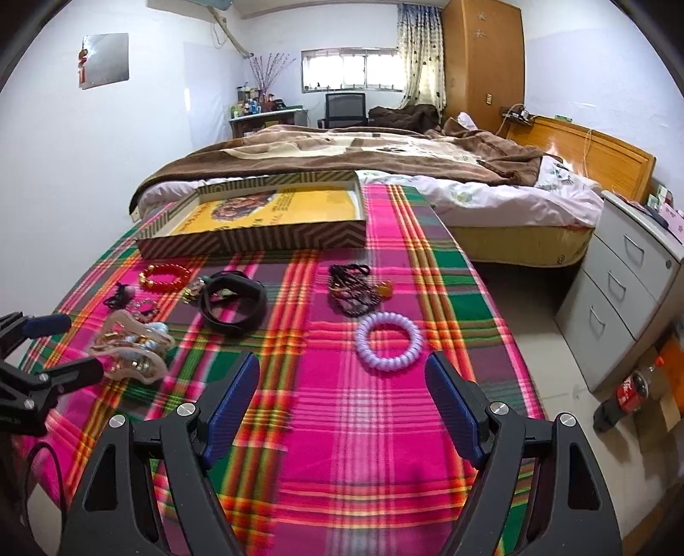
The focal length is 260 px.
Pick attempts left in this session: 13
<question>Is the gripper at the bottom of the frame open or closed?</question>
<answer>The gripper is open.</answer>
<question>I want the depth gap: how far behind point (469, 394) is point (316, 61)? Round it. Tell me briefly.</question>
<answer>Something like 202 centimeters.</answer>
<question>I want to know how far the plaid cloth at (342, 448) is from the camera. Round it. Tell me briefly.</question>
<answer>About 13 centimeters from the camera.</answer>
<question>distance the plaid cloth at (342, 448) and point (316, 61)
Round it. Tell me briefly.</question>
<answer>About 326 centimeters.</answer>
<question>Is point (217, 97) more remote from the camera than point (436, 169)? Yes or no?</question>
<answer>Yes.</answer>
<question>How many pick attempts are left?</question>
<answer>13 pick attempts</answer>
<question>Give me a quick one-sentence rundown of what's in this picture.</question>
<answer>Black gripper fingers reach over a plaid-covered table with hair ties, bracelets and a shallow box on it, with a bed and a grey drawer unit behind.</answer>
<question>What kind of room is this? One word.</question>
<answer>Bedroom</answer>
